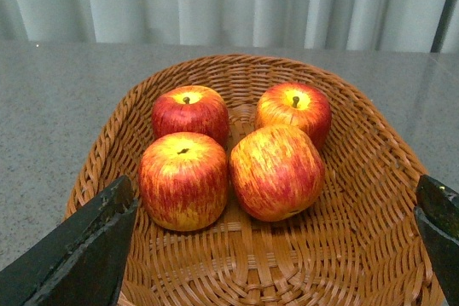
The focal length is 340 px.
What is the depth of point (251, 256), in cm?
24.0
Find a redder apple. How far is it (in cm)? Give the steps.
Pixel: (183, 172)
Endpoints: (183, 132), (183, 230)
Size in the image = 230 - 132 = 98 px
Physical size ≈ 7.1 cm
Distance = focal length * physical size / size in the image = 340 * 7.1 / 98 = 24.6 cm
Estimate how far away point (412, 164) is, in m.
0.24
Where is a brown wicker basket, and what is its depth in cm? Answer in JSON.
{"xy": [351, 252], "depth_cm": 24.2}
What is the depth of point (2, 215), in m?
0.28
